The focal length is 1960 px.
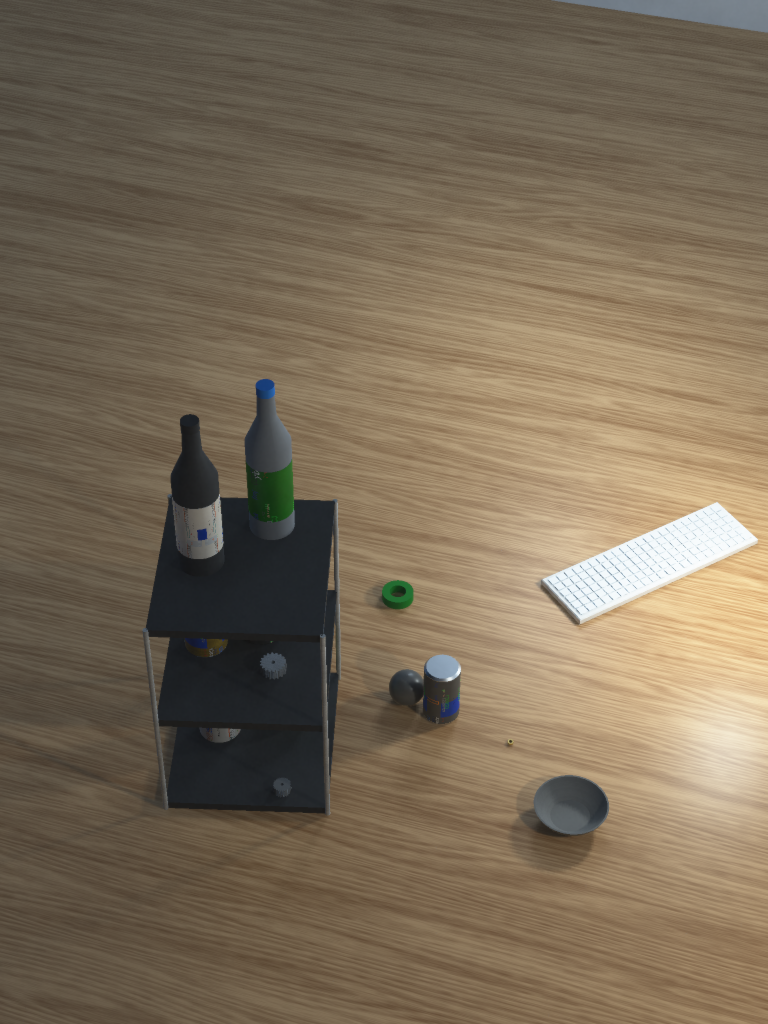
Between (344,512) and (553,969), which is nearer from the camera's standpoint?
(553,969)

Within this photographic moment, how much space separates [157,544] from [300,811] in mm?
743

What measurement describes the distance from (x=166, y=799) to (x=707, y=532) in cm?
123.4

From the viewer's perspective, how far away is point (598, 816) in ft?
11.11

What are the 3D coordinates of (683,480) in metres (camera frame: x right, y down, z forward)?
(0.619, -0.065, 4.051)

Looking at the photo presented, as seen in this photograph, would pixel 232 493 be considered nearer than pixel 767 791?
No

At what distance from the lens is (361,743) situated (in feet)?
11.57

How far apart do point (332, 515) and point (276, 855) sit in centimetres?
58.8

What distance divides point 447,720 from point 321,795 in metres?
0.28

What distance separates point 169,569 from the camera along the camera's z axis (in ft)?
10.55

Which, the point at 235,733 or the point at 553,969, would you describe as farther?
the point at 235,733

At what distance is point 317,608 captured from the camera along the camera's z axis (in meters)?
3.15

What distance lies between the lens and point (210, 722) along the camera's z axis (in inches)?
128.31

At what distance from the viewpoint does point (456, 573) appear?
12.624 feet

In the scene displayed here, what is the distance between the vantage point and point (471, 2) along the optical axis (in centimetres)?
554.9

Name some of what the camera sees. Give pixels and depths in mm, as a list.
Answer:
- ball (406, 687): 3547 mm

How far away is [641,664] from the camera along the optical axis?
3.67 m

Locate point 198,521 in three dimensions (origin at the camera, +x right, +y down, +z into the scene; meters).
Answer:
(-0.295, 0.015, 3.121)
